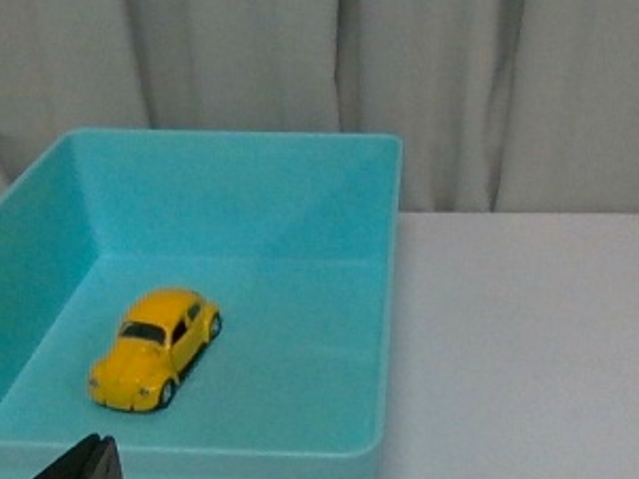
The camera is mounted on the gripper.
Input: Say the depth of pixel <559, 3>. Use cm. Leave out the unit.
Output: 57.5
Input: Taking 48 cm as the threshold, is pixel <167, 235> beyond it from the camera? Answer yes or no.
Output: Yes
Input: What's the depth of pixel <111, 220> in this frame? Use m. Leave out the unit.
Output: 0.628
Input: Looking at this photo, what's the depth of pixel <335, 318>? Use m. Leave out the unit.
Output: 0.565
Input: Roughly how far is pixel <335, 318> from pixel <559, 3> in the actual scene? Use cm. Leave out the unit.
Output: 26.3
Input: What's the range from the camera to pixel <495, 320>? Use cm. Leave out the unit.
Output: 56.8
